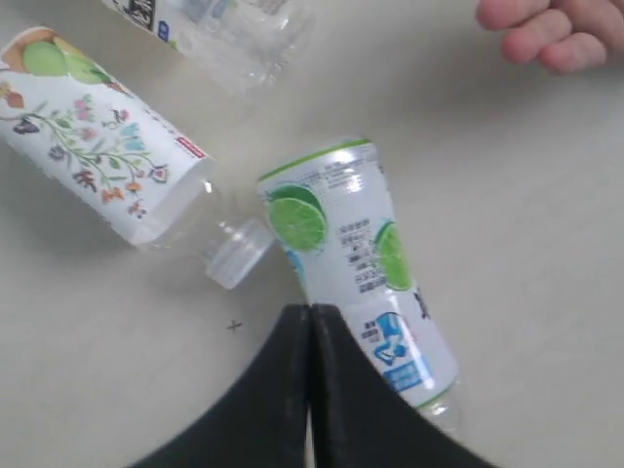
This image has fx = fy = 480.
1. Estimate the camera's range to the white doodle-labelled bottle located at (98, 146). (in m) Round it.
Around 0.24 metres.
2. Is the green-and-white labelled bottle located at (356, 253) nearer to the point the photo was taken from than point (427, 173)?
yes
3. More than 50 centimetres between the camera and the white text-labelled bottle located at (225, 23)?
no
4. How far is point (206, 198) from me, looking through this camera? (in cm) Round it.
26 centimetres from the camera.
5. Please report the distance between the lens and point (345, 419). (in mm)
Its depth is about 70 millimetres.
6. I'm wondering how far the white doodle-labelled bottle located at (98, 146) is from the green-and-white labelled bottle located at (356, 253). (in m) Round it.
Straight line: 0.14 metres.
